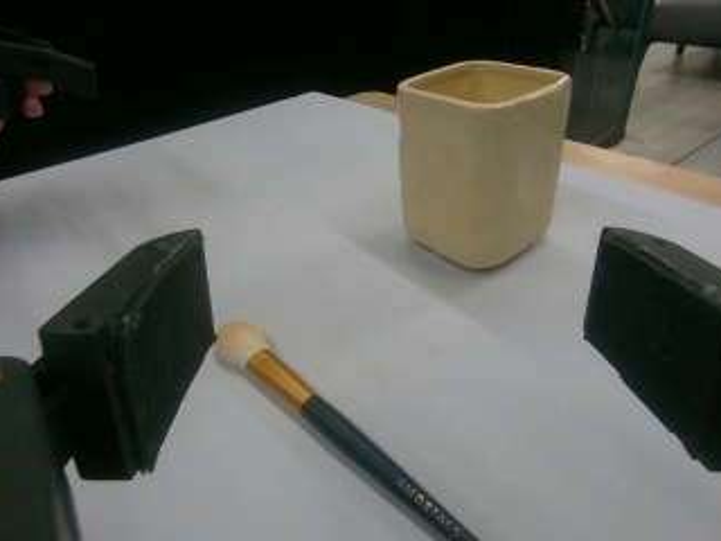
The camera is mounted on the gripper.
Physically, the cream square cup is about 14.1 centimeters in length.
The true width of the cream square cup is 9.9 centimeters.
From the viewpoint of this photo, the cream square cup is 26.9 centimeters away.
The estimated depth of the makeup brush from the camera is 21.6 centimeters.
